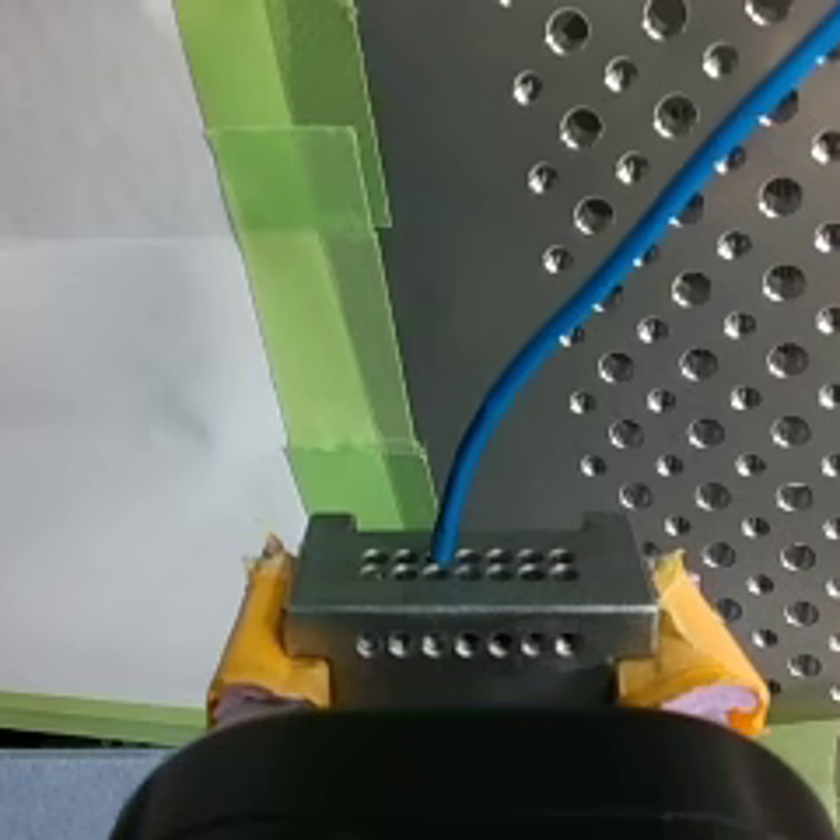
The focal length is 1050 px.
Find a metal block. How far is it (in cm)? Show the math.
Location: (509, 624)
Edge pixels: (288, 610), (656, 610)
Size in pixels = 656 − 288 = 368 px
Real size ≈ 4.2 cm
Depth = focal length × real size / size in pixels = 1050 × 4.2 / 368 = 12.0 cm
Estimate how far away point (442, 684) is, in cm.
12.3
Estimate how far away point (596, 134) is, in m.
0.23
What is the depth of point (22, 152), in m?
0.28
